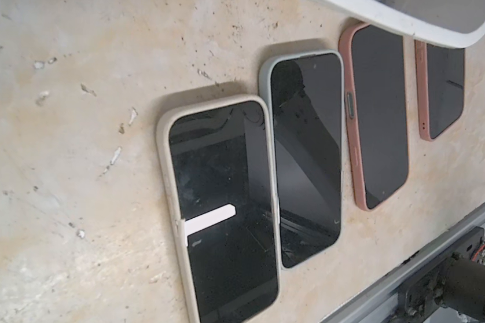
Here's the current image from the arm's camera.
Operator: How long is the phone near [213, 139] from one end to the other, in centimeters? Just the number.
Robot: 14.6
Operator: So how far away from us is the phone near [213, 139] in this picture, in centimeters? Just the number.
Robot: 22.9
